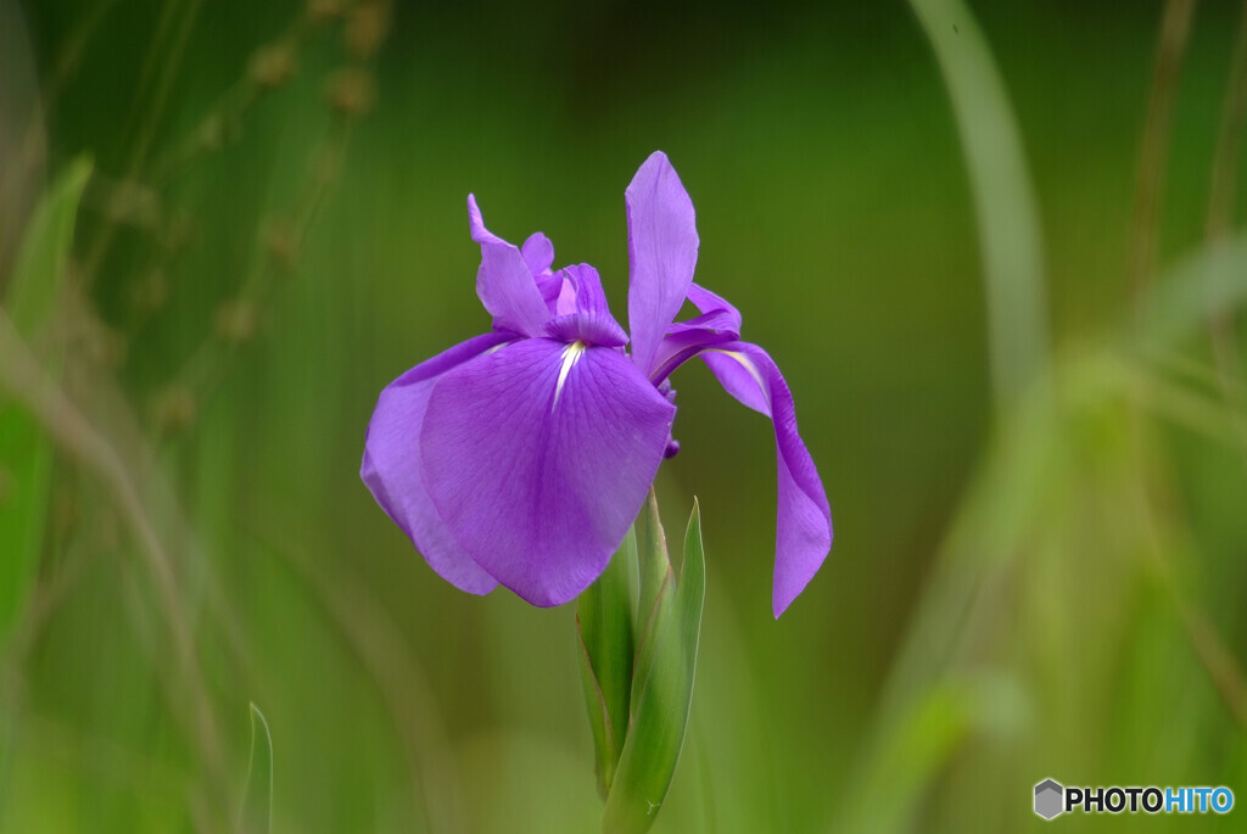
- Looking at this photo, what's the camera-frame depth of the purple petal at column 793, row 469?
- Its depth is about 302 mm.
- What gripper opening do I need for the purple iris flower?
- My estimate is 99 mm.
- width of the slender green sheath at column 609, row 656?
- Something like 10 mm.
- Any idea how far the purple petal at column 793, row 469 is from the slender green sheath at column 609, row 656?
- That's roughly 53 mm.
